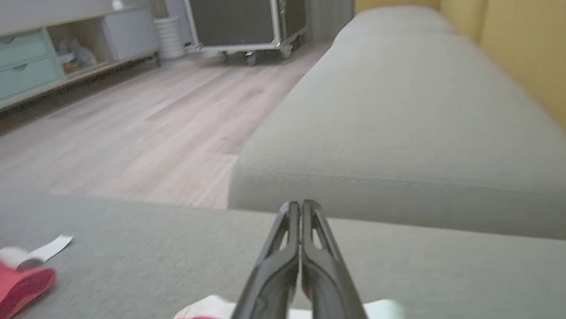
The front-to-back separation from the spot at 561,299 back to the spot at 467,34 is 107.5 cm.
Measured from the camera, the farther of the low sideboard near 7,73 and the spot at 331,31 is the spot at 331,31.
Depth comparison of the spot at 97,41 and the grey sofa seat near 416,116: the farther is the spot at 97,41.
Relative to the camera, the spot at 211,175 sits at a depth of 113.8 cm.
